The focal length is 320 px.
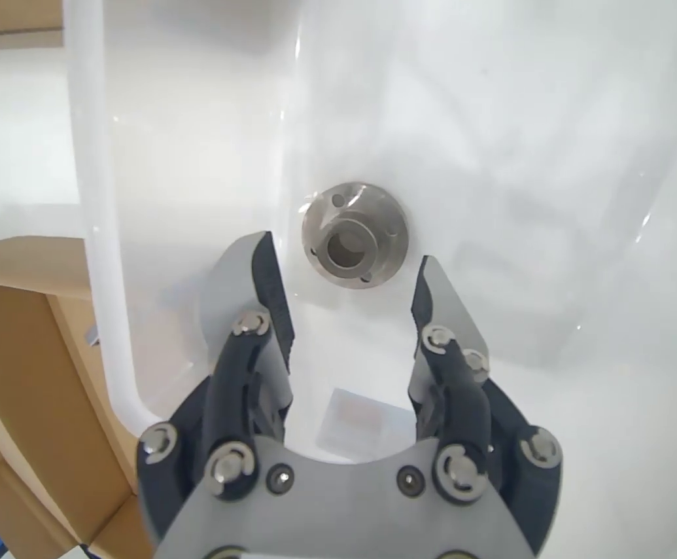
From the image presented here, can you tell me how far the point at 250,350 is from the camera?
0.087m

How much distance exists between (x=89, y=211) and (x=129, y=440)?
1.006 ft

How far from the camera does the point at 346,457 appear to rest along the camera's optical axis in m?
0.230

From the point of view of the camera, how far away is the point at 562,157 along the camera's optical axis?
0.417ft

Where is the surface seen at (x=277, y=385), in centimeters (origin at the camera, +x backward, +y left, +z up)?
(-9.4, 1.8, -3.1)

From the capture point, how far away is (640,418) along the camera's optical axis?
17.0 centimetres

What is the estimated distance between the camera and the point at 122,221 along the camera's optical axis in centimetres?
8.5

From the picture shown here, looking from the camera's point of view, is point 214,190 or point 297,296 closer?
point 214,190

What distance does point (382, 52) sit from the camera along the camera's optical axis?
0.125 m

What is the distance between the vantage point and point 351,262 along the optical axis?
14.9 cm

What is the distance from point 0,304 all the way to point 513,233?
350mm

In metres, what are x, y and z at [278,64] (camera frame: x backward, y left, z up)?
(-0.133, 0.027, 0.097)

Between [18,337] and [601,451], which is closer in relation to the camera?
[601,451]

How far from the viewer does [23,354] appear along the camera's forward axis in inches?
9.42

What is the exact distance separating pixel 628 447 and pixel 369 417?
6.08 inches

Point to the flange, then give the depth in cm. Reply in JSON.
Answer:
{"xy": [352, 233], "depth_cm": 14.2}

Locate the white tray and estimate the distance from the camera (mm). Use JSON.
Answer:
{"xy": [505, 112], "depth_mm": 125}

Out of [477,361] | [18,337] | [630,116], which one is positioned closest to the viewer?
[477,361]

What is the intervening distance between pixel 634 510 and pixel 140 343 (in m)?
0.311
